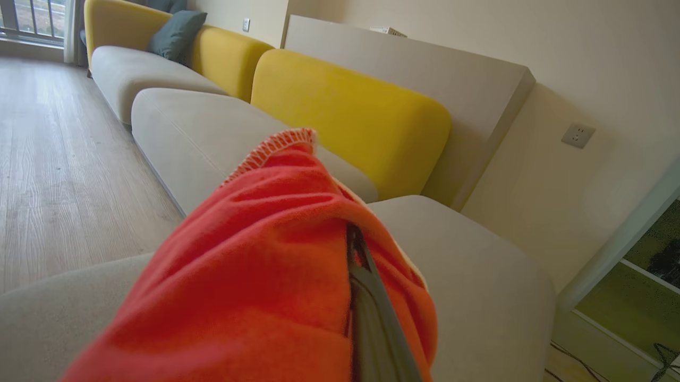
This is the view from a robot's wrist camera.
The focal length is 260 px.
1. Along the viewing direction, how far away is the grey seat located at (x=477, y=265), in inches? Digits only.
24.1
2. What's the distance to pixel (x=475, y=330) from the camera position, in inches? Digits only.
17.1
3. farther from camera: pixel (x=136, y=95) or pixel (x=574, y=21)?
pixel (x=136, y=95)
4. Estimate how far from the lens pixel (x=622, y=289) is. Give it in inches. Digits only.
35.2
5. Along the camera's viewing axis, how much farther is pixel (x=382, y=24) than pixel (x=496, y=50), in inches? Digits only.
15.0
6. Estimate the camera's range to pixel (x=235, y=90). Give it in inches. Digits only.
63.6
